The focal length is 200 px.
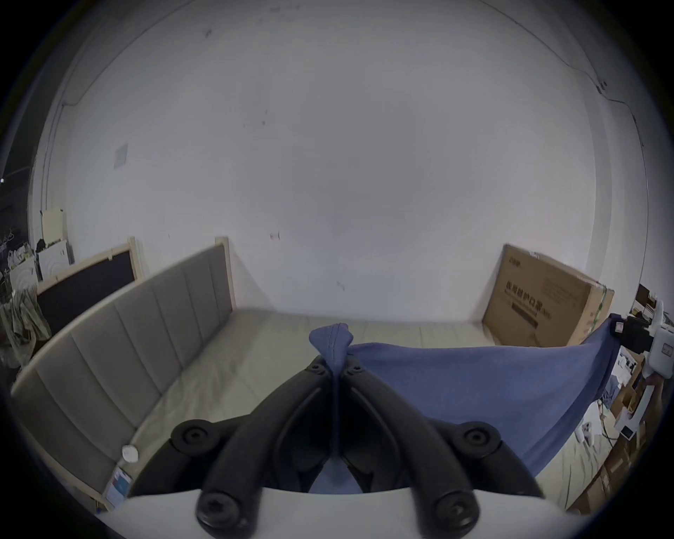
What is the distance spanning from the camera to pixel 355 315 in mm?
1035

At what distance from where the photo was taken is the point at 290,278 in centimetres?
98.5

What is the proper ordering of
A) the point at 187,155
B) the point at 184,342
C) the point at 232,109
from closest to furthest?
the point at 184,342
the point at 232,109
the point at 187,155

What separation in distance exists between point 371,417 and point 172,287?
2.429 ft

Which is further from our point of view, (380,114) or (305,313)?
(305,313)

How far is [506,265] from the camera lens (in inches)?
34.25

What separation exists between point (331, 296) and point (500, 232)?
1.004m

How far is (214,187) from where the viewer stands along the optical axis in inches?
33.03

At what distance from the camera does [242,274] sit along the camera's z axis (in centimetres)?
98.7

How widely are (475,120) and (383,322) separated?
117.6 centimetres

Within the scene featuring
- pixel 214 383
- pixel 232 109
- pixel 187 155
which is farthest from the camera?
pixel 187 155

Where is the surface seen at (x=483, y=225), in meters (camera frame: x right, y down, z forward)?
(0.760, -0.235, 0.845)

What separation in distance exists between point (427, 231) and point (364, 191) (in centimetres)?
35.1

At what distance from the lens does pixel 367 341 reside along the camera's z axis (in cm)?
84.5

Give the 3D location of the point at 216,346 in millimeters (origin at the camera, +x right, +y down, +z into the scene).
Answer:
(-506, 320, 701)

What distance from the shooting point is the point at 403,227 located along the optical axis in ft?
2.888

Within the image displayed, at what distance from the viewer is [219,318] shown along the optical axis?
0.830 m

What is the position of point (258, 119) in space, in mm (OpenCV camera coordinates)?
(-373, -719, 724)

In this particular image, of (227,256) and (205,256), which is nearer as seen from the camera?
(205,256)

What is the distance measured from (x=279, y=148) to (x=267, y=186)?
190 mm

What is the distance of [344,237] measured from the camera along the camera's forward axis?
90.8 cm

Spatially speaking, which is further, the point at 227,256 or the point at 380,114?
the point at 227,256

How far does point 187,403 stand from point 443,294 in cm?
122.3
